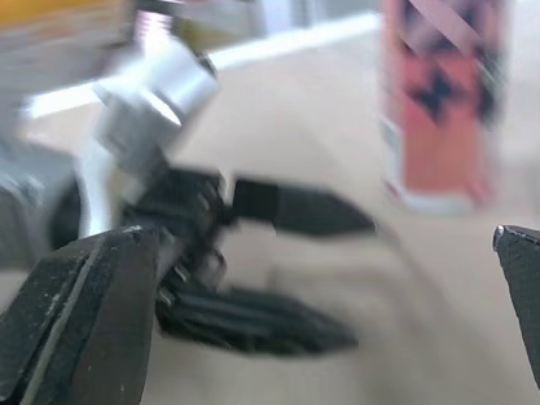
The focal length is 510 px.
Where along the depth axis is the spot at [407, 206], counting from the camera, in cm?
31.4 cm.
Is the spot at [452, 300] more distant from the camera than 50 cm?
No.
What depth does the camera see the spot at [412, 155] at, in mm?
287 mm.
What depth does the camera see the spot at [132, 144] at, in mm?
193 mm.
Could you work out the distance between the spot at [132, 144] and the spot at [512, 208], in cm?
22.0 cm.
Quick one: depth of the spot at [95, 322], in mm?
65 mm.
